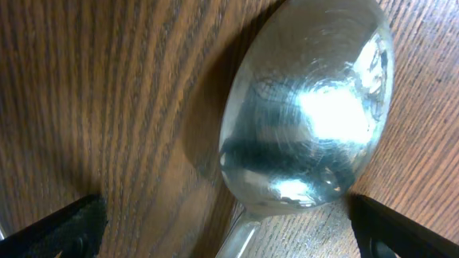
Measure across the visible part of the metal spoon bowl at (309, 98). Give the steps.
Physical size: about 4.3 cm
Edges: (226, 103), (375, 147)
Size in the image = sqrt((375 - 226)^2 + (147 - 103)^2) = 155 px
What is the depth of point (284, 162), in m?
0.07
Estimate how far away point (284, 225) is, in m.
0.10
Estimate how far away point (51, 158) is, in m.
0.09
